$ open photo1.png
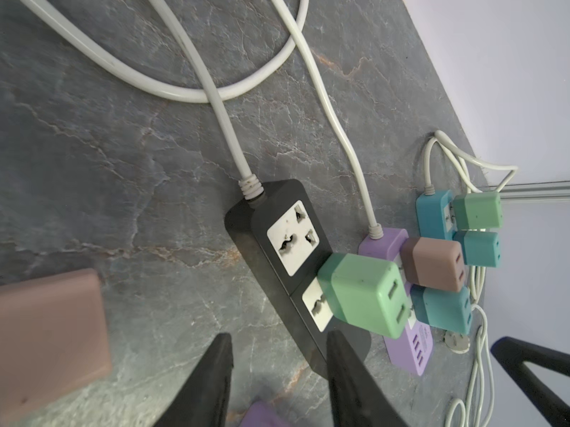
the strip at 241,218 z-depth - 5.6 inches
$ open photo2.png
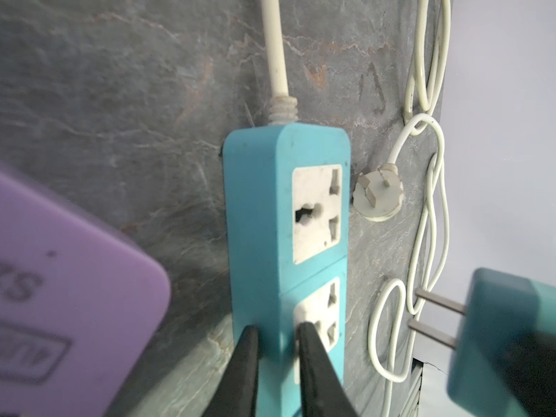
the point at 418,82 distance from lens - 8.4 inches
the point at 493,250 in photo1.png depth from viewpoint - 12.6 inches
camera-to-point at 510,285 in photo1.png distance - 24.7 inches
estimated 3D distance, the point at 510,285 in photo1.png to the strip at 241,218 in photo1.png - 30.7 inches
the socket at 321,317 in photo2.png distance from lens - 4.1 inches
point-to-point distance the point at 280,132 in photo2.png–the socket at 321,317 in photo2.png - 3.0 inches
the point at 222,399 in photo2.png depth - 2.4 inches
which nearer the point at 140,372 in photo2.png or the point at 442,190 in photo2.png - the point at 140,372 in photo2.png
